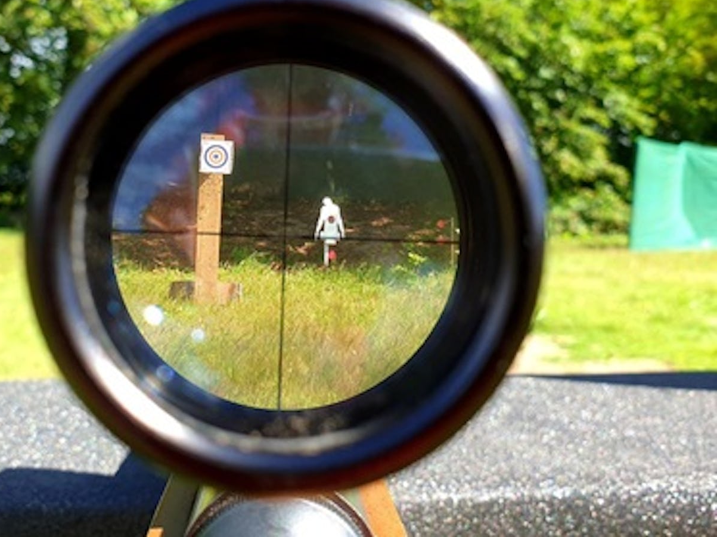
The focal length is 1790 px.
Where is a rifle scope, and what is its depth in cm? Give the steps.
Position in the image: (263, 242)
Opposite edges: (53, 353), (516, 118)
Size in the image = sqrt((516 - 53)**2 + (353 - 118)**2) = 519 px
Actual size ~ 4.4 cm
Depth = focal length * actual size / size in the image = 1790 * 4.4 / 519 = 15.2 cm
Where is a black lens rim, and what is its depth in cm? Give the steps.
Position in the image: (379, 63)
Opposite edges: (27, 256), (542, 205)
Size in the image = sqrt((542 - 27)**2 + (256 - 205)**2) = 518 px
Actual size ~ 4.0 cm
Depth = focal length * actual size / size in the image = 1790 * 4.0 / 518 = 13.8 cm
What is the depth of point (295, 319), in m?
0.161
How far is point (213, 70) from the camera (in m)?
0.150
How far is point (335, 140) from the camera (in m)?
0.156
